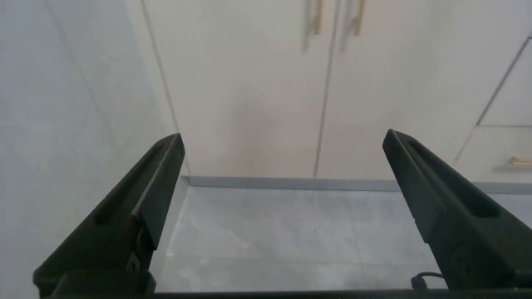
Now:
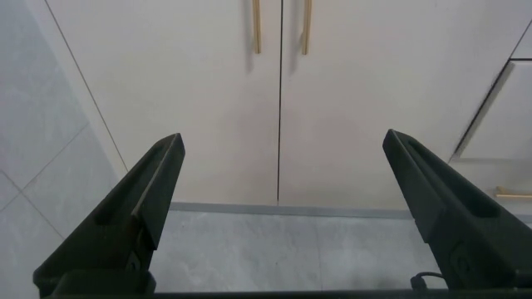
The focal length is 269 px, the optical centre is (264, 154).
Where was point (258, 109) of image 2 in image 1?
[309, 85]
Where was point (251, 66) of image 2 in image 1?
[308, 45]
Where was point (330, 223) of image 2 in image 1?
[360, 196]
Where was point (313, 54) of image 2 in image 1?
[363, 35]
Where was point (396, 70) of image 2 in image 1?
[432, 48]
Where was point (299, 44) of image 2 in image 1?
[351, 26]
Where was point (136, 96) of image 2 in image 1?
[203, 74]
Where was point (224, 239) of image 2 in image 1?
[265, 211]
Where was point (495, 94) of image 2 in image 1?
[516, 69]
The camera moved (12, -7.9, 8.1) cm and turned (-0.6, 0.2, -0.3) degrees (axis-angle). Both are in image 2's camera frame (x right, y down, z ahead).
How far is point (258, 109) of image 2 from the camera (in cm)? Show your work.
Same point in image 1: (309, 85)
Lens distortion: small
With the camera's turn undone = (309, 85) rotated by (0.6, -0.2, 0.3) degrees = (309, 82)
Shift in x = 309 - 258 = 51 px
Pixels from centre = 309 - 264 = 45 px
Depth = (focal length × move right - pixels from centre × move ahead) / shift = (269 × 12 - 45 × 8.1) / 51 = (3228 - 364.5) / 51 = 2863.5 / 51 = 56.1 cm
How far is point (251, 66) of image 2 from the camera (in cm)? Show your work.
Same point in image 1: (308, 45)
Lens distortion: small
With the camera's turn undone = (308, 45) rotated by (0.6, -0.2, 0.3) degrees = (308, 42)
Shift in x = 308 - 251 = 57 px
Pixels from centre = 308 - 264 = 44 px
Depth = (focal length × move right - pixels from centre × move ahead) / shift = (269 × 12 - 44 × 8.1) / 57 = (3228 - 356.4) / 57 = 2871.6 / 57 = 50.4 cm
